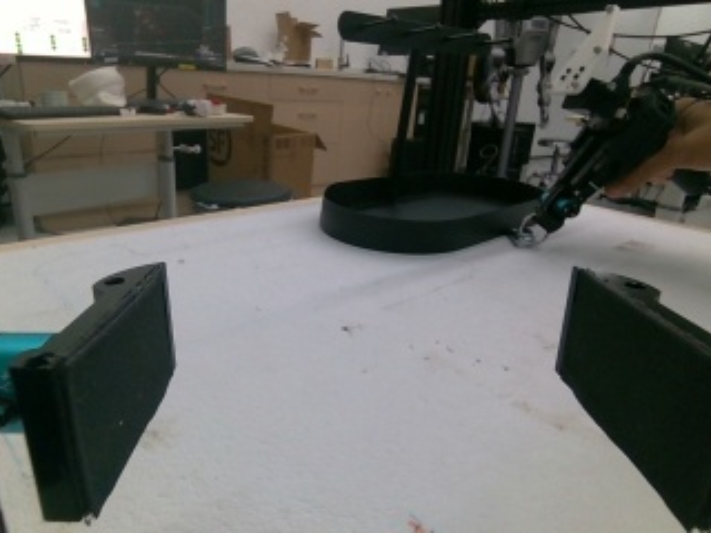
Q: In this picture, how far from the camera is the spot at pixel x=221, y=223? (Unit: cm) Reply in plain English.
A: From the viewpoint of this photo, the spot at pixel x=221, y=223 is 52.0cm away.
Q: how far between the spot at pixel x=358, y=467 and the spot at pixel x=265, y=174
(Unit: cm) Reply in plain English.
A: Straight-line distance, the spot at pixel x=358, y=467 to the spot at pixel x=265, y=174: 202.9cm.
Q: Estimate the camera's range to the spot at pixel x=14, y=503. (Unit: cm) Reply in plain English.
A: The estimated depth of the spot at pixel x=14, y=503 from the camera is 15.1cm.
